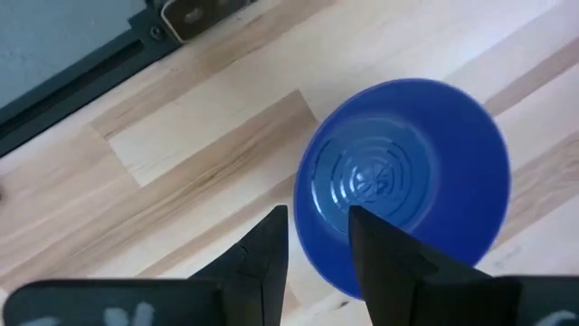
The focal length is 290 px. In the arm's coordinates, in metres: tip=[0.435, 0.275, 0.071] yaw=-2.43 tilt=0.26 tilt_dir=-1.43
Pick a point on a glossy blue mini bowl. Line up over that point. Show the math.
Glossy blue mini bowl: at (404, 157)
Going straight down, the gripper lands at: (289, 176)
Gap right in the picture: about 0.077 m
Gap up in the picture: about 0.011 m
Picture right, in the arm's axes = (cos(yaw), sin(yaw)) = (cos(-2.43), sin(-2.43)) = (-0.757, -0.653)
Picture up, in the arm's axes = (-sin(yaw), cos(yaw)) = (0.653, -0.757)
Move = gap right * picture right + gap up * picture up = 0.077 * (-0.757, -0.653) + 0.011 * (0.653, -0.757) = (-0.051, -0.059) m
Goal = tip + move = (0.435, 0.275) + (-0.051, -0.059) = (0.384, 0.216) m
Length of the move = sqrt((-0.051)^2 + (-0.059)^2) = 0.078 m
Lined up to begin with (within 0.02 m)? 0.078 >= 0.02, so no
